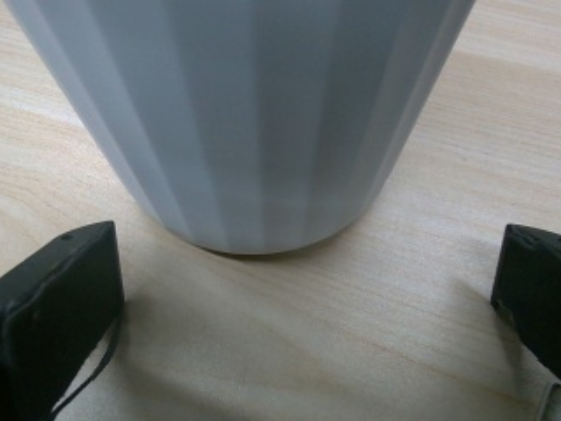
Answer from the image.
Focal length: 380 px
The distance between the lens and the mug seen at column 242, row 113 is 5.3 cm.
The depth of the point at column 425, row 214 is 11.1 cm.
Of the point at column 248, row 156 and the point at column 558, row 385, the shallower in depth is the point at column 248, row 156.
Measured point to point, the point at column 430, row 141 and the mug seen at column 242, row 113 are 8.9 cm apart.
